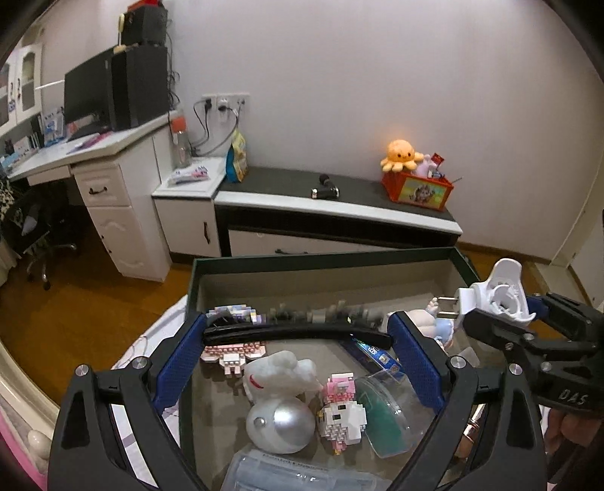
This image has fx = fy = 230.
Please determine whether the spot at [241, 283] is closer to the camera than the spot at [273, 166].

Yes

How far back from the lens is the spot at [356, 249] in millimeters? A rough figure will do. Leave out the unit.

1036

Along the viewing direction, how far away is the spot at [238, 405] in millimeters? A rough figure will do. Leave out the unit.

146

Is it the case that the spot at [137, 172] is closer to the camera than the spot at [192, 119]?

Yes

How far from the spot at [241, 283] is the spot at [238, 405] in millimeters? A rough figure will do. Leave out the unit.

106

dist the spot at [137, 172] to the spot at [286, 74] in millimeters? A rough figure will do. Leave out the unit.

780

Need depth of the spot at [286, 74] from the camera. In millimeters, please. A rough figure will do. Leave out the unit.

854

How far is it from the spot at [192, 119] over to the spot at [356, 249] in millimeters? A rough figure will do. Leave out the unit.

1049

